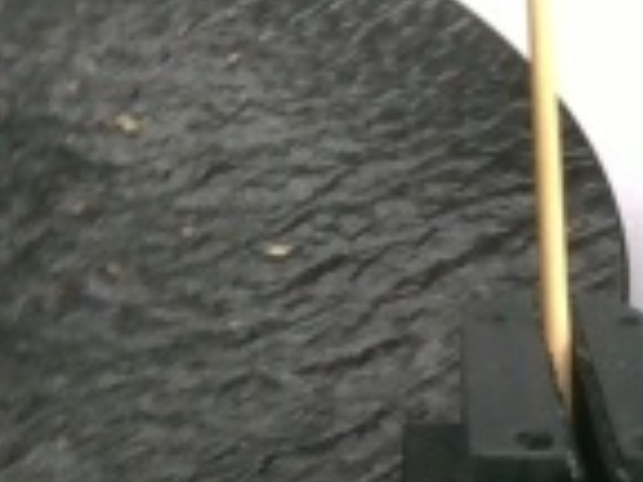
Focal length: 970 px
- distance camera to point (636, 345): 89 millimeters
- point (631, 64) depth (from camera): 301 millimeters
- point (332, 435) or point (622, 194) in front: Point (332, 435)
